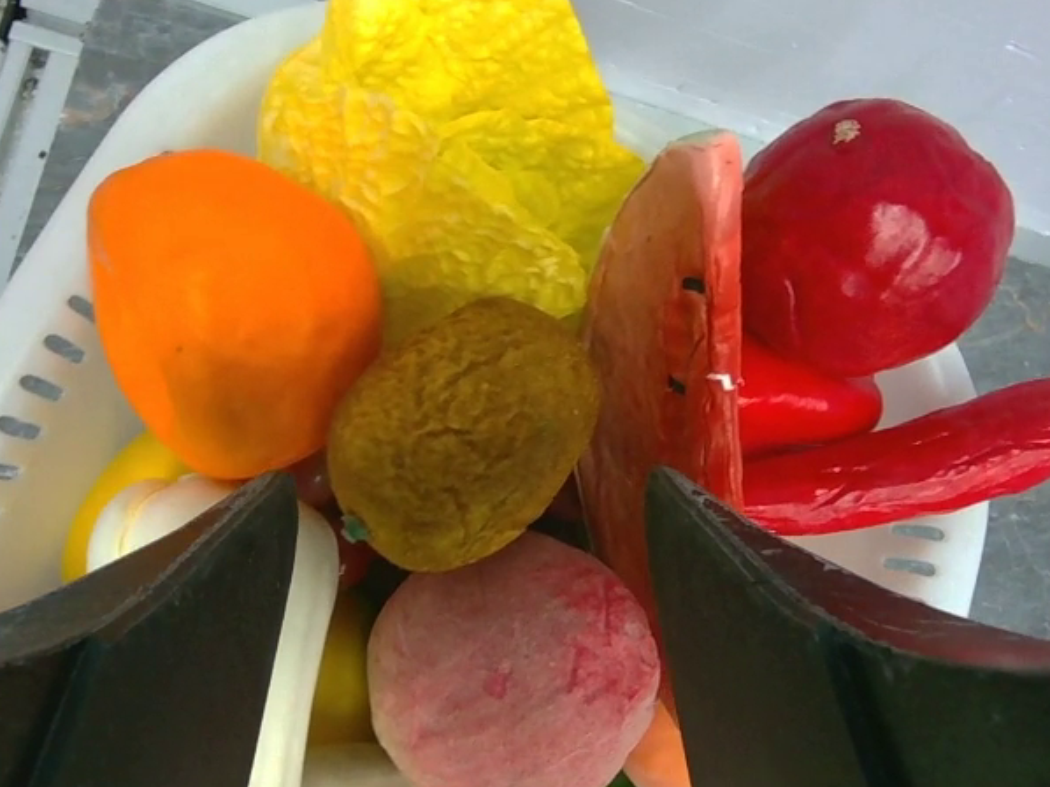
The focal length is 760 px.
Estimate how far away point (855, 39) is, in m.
0.349
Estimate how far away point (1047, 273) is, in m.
0.450
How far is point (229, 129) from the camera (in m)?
0.212
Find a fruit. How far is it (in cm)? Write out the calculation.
Position in the image: (877, 199)
Opposite edges: (878, 99), (878, 371)
Span in pixels = 371 − 99 = 272 px
Actual span ≈ 7.0 cm
Distance = focal length × actual span / span in pixels = 760 × 7.0 / 272 = 19.6 cm
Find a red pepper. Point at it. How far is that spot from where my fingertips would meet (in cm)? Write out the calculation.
Where the fingertips would meet: at (467, 485), depth ≈ 14.9 cm
Red pepper: at (994, 445), depth ≈ 21.8 cm
Forward = object depth − fingertip depth = 21.8 − 14.9 = 6.9 cm
Right of the fingertips ≈ 15.2 cm
Down from the fingertips ≈ -0.3 cm
Distance = √(forward² + right² + down²) = √(6.9² + 15.2² + (-0.3)²) = 16.7 cm
